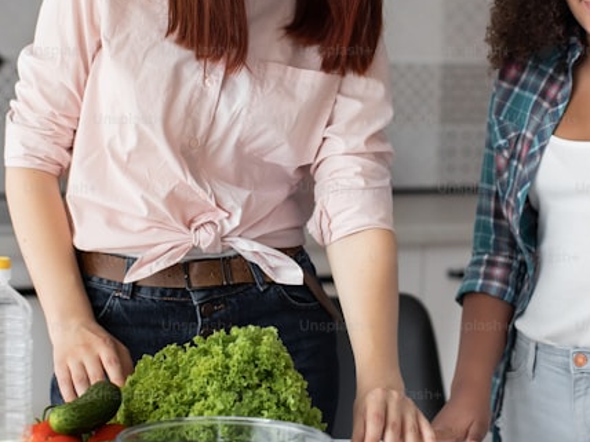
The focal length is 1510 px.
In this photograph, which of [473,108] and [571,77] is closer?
[571,77]

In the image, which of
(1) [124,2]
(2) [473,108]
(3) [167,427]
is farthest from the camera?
(2) [473,108]

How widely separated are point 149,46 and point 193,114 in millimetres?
101

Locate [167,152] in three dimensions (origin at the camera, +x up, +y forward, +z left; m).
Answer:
(0.08, 1.79, 0.15)

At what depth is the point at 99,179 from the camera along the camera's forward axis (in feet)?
5.95

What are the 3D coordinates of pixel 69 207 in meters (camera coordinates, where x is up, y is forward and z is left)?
(0.02, 1.88, 0.28)

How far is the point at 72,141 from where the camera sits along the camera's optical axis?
183 cm

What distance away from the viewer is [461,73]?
3699 mm

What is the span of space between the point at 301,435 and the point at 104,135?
0.57 m

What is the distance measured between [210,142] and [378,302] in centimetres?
29

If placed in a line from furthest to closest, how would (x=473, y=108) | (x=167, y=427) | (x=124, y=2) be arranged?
(x=473, y=108)
(x=124, y=2)
(x=167, y=427)

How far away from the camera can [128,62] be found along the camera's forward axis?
70.3 inches

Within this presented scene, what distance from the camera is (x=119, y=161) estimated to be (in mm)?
1798

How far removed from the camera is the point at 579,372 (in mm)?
1849

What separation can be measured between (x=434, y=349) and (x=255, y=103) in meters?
0.58

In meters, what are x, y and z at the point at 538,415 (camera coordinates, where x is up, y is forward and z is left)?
(-0.24, 1.91, -0.31)

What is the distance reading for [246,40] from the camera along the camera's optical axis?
5.90ft

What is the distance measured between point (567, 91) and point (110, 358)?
690 mm

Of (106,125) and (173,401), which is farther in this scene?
(106,125)

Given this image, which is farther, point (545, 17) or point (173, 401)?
point (545, 17)

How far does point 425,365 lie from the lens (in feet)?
7.21

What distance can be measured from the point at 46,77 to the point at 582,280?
0.70m

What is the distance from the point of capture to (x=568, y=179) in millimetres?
1881
